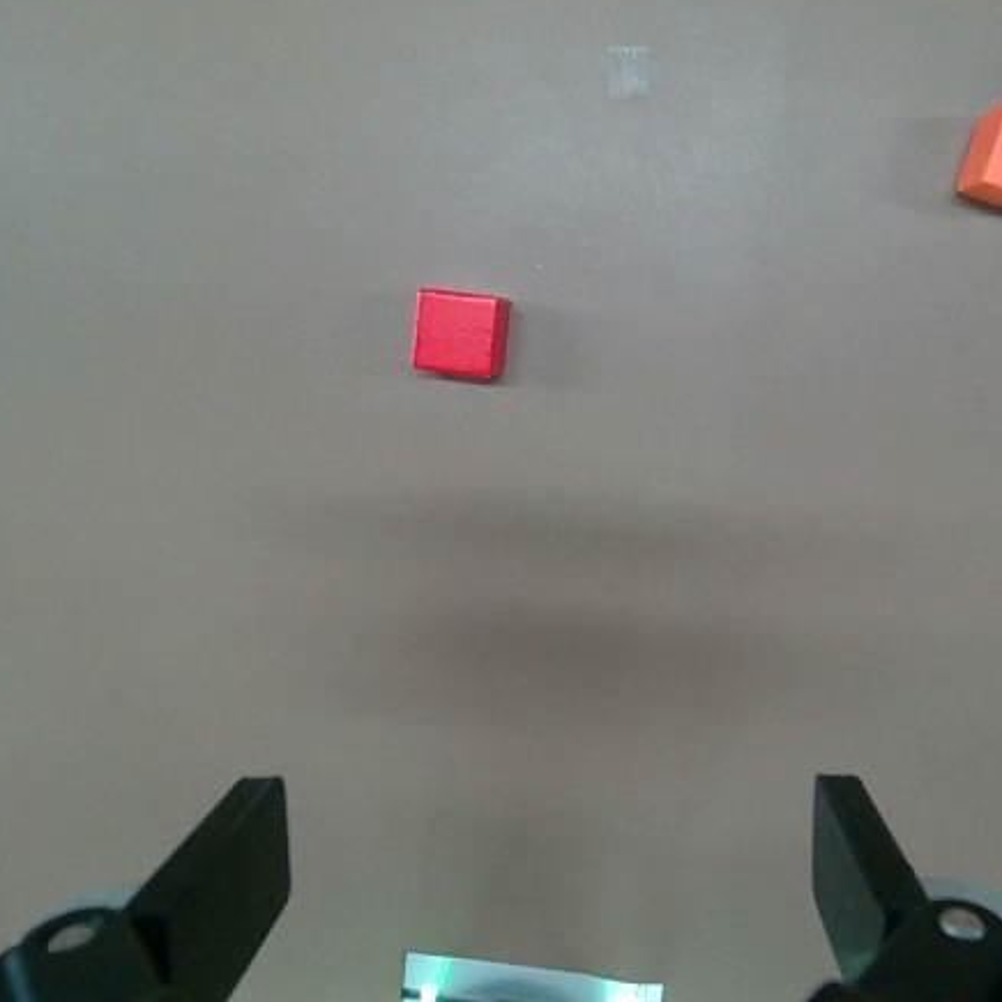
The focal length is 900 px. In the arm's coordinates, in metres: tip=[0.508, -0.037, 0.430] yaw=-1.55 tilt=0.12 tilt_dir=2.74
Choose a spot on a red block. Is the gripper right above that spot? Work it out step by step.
Red block: at (459, 339)
Spot straight below the gripper: (626, 421)
Error right in the image ≈ -0.099 m
Error up in the image ≈ 0.059 m
Image right, in the arm's axes = (cos(yaw), sin(yaw)) = (cos(-1.55), sin(-1.55)) = (0.021, -1.000)
Image up, in the arm's axes = (-sin(yaw), cos(yaw)) = (1.000, 0.021)
Move = error right * image right + error up * image up = -0.099 * (0.021, -1.000) + 0.059 * (1.000, 0.021) = (0.057, 0.100) m
Target = tip + move = (0.508, -0.037) + (0.057, 0.100) = (0.565, 0.063) m
Length of the move = sqrt(0.057^2 + 0.100^2) = 0.115 m
Lined up (within 0.02 m)? 0.115 >= 0.02, so no
